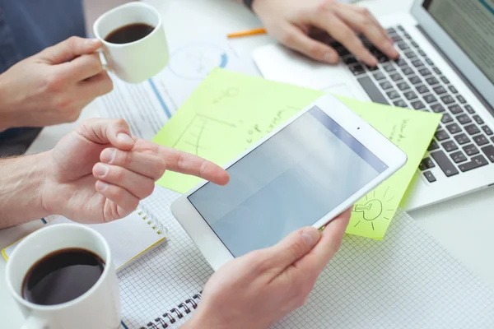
Between the tablet computer near column 288, row 181 and the laptop keyboard near column 426, row 95, the one lying at greater depth is the laptop keyboard.
In this photo, of the spot at pixel column 164, row 242 and the yellow pencil near column 247, row 33, the one closer to the camera is the spot at pixel column 164, row 242.
The vector from the tablet computer near column 288, row 181 to the laptop keyboard near column 426, row 95 has a length of 0.221m.
